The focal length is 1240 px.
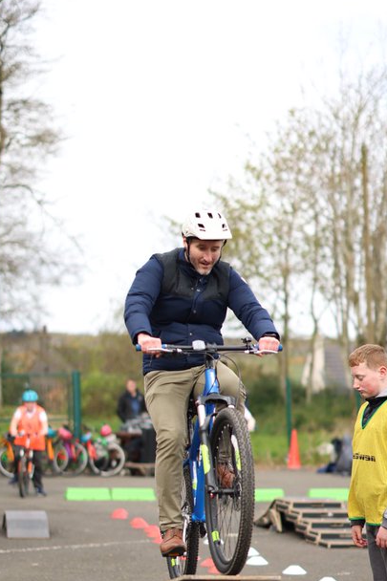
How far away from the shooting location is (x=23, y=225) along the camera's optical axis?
35.5 meters

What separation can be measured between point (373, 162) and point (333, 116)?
2003 mm

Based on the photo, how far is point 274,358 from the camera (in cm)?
4930

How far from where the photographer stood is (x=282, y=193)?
43462mm

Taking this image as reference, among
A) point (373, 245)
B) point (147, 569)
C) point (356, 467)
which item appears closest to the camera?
point (356, 467)

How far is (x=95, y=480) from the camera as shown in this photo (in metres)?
25.0

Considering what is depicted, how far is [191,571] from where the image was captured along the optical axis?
6.92m

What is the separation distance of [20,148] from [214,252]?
97.2 feet

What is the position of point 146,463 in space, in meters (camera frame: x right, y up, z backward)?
(-0.99, -3.64, -25.96)

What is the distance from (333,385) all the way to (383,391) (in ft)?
139

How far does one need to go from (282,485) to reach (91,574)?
13.0 m

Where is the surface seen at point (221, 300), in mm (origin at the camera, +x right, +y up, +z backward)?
(159, -58, -7135)

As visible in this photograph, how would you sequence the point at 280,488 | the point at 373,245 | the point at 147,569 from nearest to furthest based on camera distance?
the point at 147,569, the point at 280,488, the point at 373,245

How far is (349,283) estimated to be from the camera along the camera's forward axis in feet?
140

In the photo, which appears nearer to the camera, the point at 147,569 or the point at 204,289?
the point at 204,289

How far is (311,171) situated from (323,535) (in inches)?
1171

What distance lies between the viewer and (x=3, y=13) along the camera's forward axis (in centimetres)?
3457

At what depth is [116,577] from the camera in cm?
1063

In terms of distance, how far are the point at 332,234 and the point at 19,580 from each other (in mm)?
33298

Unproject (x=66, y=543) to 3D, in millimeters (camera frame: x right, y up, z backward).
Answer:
(-1372, -2720, -13276)

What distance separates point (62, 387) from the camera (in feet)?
106

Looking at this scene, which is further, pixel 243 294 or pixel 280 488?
pixel 280 488
